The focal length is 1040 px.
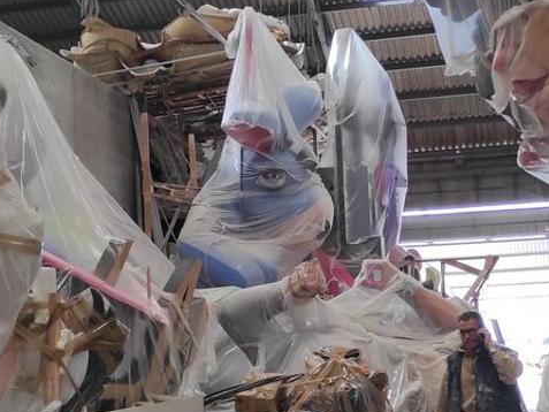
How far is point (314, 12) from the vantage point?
1215 cm

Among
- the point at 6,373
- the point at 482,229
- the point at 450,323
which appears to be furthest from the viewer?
the point at 482,229

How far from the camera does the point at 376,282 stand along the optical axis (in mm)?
8116

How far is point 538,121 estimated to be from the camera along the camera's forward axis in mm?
3165

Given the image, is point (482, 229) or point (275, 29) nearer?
point (275, 29)

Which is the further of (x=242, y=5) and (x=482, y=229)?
(x=482, y=229)

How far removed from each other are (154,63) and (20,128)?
16.6ft

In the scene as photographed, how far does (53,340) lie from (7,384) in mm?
228

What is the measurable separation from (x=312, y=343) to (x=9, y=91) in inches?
170

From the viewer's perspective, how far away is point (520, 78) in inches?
122

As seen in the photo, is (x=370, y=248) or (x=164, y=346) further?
(x=370, y=248)

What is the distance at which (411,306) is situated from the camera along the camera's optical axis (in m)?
7.89

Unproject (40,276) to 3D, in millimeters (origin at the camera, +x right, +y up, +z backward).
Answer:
(-883, -267, -3988)

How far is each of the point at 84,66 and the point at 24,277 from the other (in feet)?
20.3

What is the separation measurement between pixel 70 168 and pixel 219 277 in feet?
11.9

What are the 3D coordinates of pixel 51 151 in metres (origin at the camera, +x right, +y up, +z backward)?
(-0.93, 0.23, -4.38)

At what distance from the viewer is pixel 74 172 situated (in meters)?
4.59

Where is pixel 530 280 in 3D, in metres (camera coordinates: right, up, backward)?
(4.04, -1.17, -16.38)

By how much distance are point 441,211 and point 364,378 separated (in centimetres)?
1040

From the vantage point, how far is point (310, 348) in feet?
24.3

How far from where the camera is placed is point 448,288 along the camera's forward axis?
15960 mm

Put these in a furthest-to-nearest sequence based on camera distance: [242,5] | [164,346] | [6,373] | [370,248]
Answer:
[242,5] > [370,248] > [164,346] > [6,373]

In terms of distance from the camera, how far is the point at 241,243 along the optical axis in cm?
815
